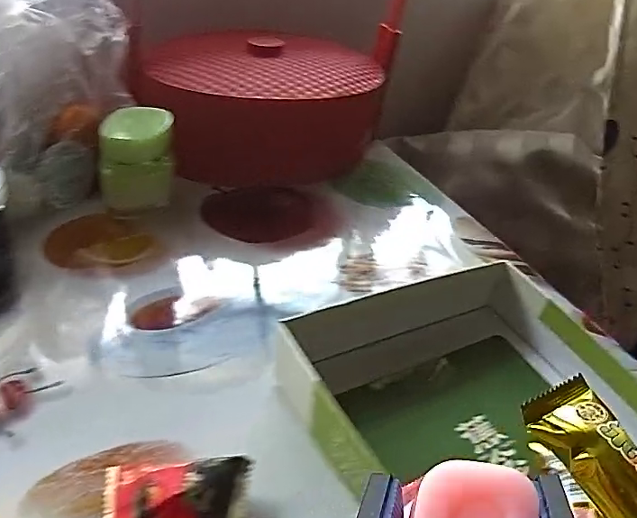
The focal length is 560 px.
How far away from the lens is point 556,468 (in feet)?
0.520

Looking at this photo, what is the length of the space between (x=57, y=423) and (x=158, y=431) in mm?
52

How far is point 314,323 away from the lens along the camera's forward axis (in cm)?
26.0

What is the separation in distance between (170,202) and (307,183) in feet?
0.359

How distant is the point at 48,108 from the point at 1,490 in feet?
0.875

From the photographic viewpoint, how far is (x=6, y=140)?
34.3 centimetres

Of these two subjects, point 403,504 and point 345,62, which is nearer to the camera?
point 403,504

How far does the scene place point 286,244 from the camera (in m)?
0.367

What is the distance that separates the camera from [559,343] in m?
0.284

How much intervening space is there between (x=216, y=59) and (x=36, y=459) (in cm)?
33.6

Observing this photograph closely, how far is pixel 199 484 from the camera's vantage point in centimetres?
19.8

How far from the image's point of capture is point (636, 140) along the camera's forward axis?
572mm

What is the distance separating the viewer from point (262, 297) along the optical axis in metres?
0.322

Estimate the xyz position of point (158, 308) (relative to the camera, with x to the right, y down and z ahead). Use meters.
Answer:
(-0.092, 0.025, 0.305)

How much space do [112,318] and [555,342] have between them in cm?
25.0

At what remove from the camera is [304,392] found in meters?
0.236

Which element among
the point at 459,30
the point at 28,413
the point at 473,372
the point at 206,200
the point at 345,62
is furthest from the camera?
the point at 459,30

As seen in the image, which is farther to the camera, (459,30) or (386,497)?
(459,30)

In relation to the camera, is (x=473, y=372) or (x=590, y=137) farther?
(x=590, y=137)

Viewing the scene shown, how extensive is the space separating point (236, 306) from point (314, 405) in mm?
101

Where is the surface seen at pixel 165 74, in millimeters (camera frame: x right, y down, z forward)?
(-125, -146, 410)

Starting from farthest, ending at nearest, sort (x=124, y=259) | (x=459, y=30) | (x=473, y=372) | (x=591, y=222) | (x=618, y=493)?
(x=459, y=30) > (x=591, y=222) > (x=124, y=259) > (x=473, y=372) > (x=618, y=493)

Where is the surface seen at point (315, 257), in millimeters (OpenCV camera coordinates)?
(-2, -1, 359)
